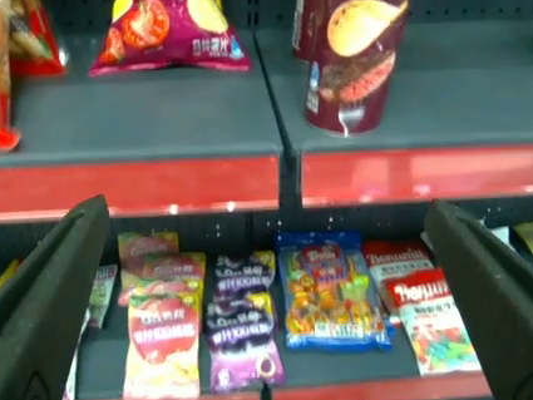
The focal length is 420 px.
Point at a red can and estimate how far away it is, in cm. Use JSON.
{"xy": [360, 33], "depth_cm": 28.0}
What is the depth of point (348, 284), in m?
0.686
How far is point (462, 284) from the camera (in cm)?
10.7
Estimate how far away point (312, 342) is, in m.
0.616
